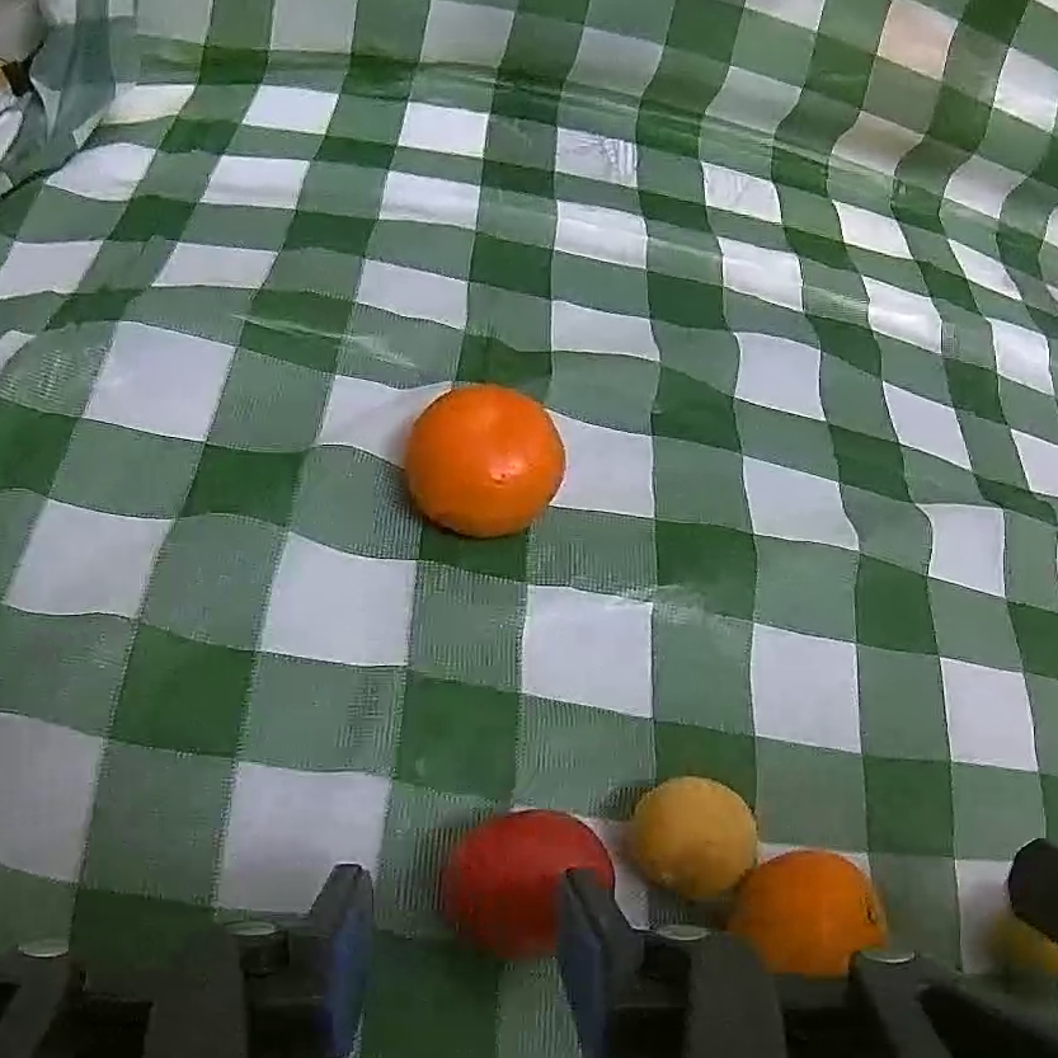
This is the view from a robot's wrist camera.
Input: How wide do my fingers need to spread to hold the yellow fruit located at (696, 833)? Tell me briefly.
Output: That'd be about 2.9 cm.
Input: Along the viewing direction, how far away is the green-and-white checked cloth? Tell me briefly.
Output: Maybe 30.0 cm.
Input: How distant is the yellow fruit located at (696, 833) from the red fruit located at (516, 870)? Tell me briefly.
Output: Best guess: 4.3 cm.
